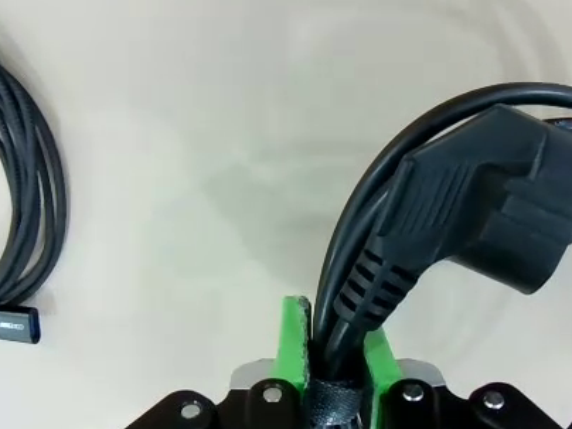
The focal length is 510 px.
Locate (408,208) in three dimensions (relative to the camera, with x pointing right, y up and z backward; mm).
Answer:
(29, 1, -118)

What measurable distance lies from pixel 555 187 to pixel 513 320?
0.148 meters

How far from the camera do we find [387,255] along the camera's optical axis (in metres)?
0.122

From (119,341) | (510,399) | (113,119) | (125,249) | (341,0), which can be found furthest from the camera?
(119,341)

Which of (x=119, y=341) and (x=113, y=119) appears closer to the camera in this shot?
(x=113, y=119)

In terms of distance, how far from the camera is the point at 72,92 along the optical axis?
198 mm

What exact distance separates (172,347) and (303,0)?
0.562 ft

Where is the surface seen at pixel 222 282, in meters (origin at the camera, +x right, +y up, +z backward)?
(-0.029, -0.031, -0.230)

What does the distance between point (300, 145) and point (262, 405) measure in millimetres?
122

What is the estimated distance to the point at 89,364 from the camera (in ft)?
0.830

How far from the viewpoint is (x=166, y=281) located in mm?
231

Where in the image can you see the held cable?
[523,191]

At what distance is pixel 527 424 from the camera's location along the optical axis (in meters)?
0.095

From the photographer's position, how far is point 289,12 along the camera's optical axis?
0.185 metres

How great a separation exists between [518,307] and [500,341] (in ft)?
0.069

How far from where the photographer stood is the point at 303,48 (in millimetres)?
190

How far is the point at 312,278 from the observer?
8.96 inches

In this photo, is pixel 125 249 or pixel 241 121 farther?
pixel 125 249
